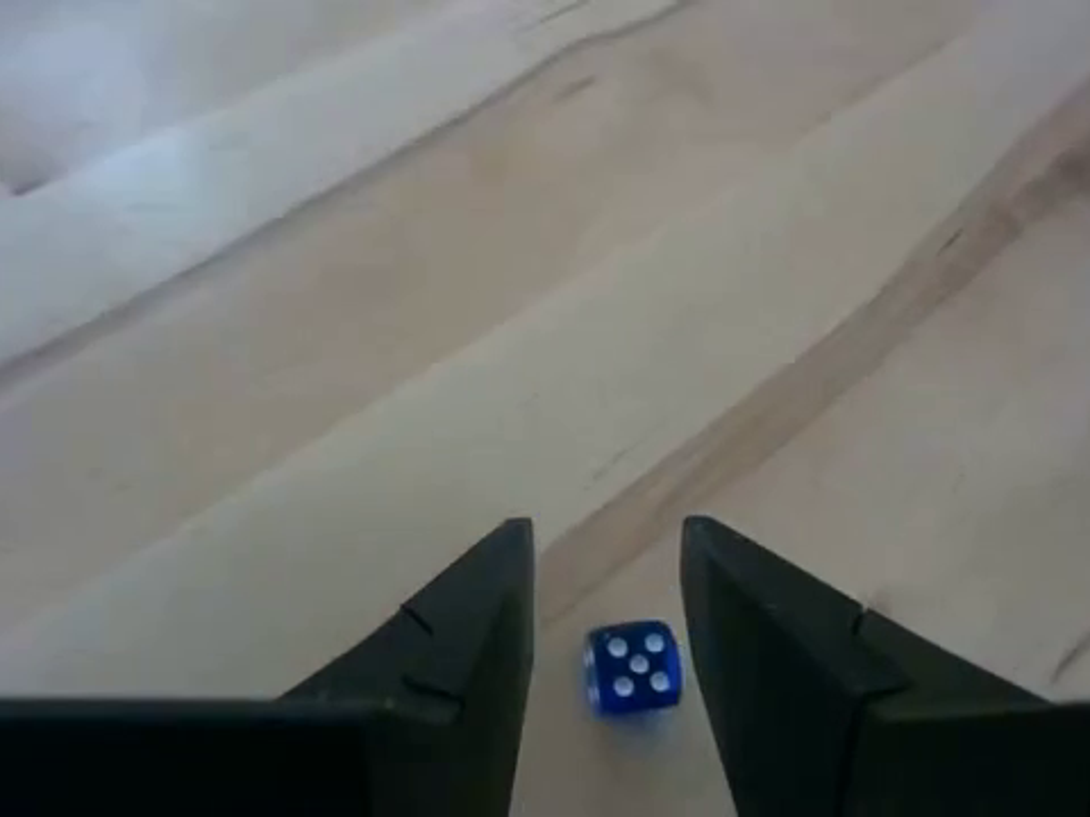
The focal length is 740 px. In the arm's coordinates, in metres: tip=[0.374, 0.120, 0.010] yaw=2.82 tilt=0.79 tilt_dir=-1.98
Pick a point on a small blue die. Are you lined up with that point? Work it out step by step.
Small blue die: at (632, 668)
Spot straight below the gripper: (589, 584)
Gap right in the picture: about 0.005 m
Gap up in the picture: about -0.016 m
Picture right, in the arm's axes = (cos(yaw), sin(yaw)) = (cos(2.82), sin(2.82)) = (-0.949, 0.316)
Picture up, in the arm's axes = (-sin(yaw), cos(yaw)) = (-0.316, -0.949)
Move = gap right * picture right + gap up * picture up = 0.005 * (-0.949, 0.316) + (-0.016) * (-0.316, -0.949) = (0.000, 0.017) m
New position = tip + move = (0.374, 0.120) + (0.000, 0.017) = (0.374, 0.137) m
Distance to move = sqrt(0.000^2 + 0.017^2) = 0.017 m
Lined up (within 0.02 m)? 0.017 < 0.02, so yes
